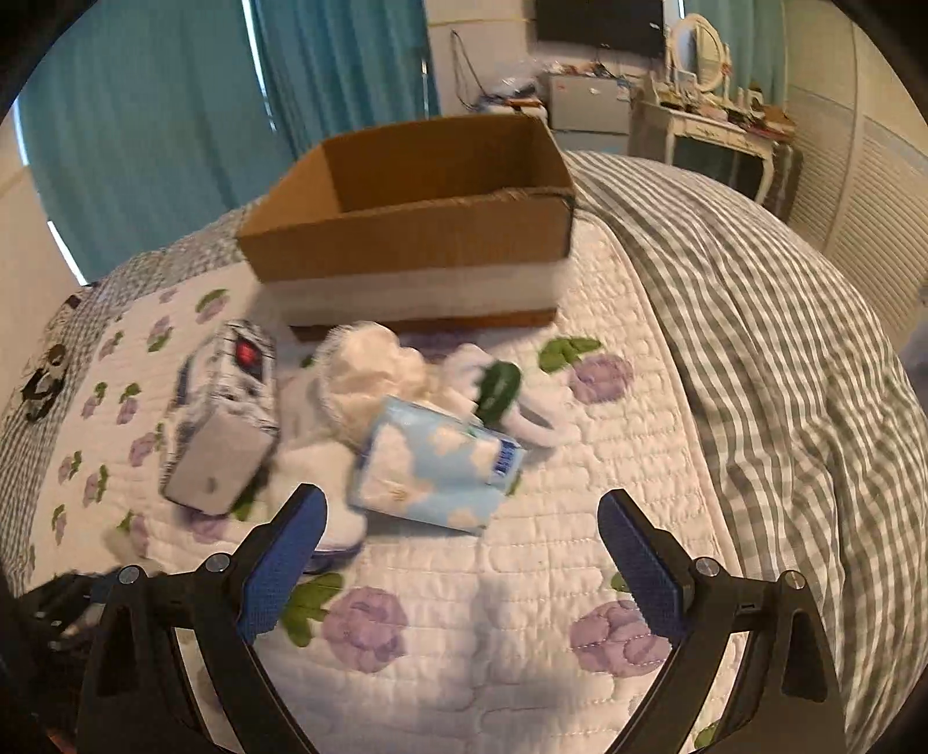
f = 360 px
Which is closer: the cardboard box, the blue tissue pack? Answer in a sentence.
Of the cardboard box and the blue tissue pack, the shallower in depth is the blue tissue pack.
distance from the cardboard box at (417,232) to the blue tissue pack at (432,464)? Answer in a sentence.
The cardboard box and the blue tissue pack are 12.5 centimeters apart.
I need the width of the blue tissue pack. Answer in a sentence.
To grasp the blue tissue pack, the gripper must open about 7.2 centimeters.
